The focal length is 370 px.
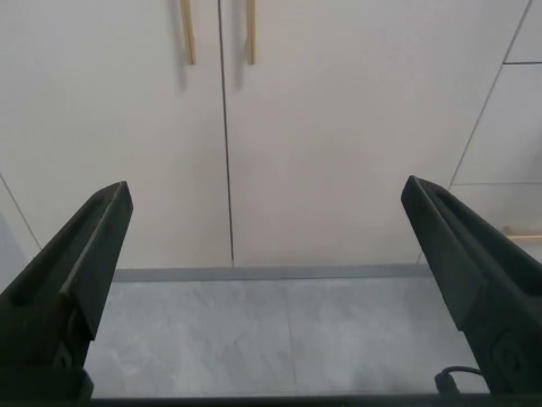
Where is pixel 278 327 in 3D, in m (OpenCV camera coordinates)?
(0.016, 0.283, 0.834)

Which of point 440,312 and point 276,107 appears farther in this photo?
point 440,312

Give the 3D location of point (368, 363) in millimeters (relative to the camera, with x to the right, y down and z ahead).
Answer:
(209, 343, 789)

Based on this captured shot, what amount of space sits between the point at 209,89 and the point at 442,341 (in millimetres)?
736

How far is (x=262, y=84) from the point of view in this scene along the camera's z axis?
542 mm

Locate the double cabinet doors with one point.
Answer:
(220, 113)

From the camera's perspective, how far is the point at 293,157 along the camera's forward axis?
0.635m

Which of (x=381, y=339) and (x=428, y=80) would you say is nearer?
(x=428, y=80)

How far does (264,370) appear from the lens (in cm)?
76.2

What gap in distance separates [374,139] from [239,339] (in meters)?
0.511

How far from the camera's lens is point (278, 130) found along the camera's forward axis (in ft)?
1.958

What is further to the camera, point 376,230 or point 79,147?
point 376,230

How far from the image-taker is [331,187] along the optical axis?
0.688 meters

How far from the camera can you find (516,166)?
70.4 cm

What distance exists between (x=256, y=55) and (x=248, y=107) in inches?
3.15

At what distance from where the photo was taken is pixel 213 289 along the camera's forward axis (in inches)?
35.08

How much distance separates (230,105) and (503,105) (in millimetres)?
440

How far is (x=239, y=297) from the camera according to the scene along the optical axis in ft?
2.889
